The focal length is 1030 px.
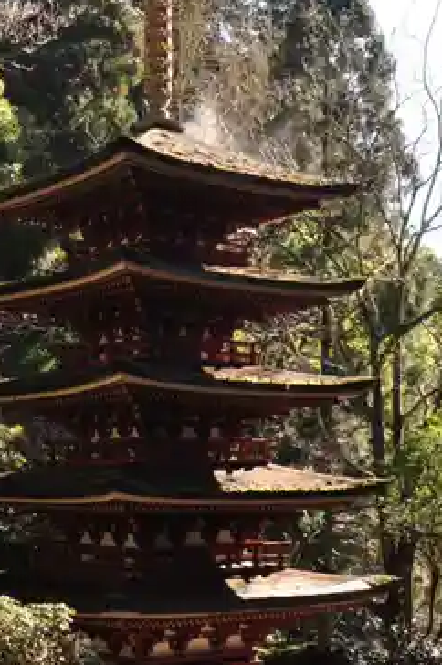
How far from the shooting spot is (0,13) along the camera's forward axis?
26336mm

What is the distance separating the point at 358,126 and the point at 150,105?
12740 mm

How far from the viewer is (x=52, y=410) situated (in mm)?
16002

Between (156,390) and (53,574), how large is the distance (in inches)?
142

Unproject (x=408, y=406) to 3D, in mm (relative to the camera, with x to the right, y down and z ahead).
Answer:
(5632, 2238, 31304)

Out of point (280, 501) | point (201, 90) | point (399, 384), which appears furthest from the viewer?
point (201, 90)

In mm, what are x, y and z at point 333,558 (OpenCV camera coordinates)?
(2725, 5481, 25016)

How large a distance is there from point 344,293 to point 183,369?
2803mm

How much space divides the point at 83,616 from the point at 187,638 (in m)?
1.82

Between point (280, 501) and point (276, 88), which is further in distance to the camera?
point (276, 88)

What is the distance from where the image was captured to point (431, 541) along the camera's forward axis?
23589mm

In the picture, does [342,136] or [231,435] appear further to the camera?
[342,136]

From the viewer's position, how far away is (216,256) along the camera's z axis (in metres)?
16.0

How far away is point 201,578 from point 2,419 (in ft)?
35.0

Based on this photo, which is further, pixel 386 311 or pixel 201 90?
pixel 201 90

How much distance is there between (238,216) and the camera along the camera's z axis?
16053 mm

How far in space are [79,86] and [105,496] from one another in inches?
785

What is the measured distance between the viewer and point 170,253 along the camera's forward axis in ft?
50.7

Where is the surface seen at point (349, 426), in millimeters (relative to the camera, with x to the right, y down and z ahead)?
(3440, 2525, 27717)

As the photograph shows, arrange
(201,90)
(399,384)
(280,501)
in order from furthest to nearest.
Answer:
(201,90), (399,384), (280,501)

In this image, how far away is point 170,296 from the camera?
49.6ft

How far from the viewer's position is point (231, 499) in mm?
13867

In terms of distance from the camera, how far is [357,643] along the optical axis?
871 inches
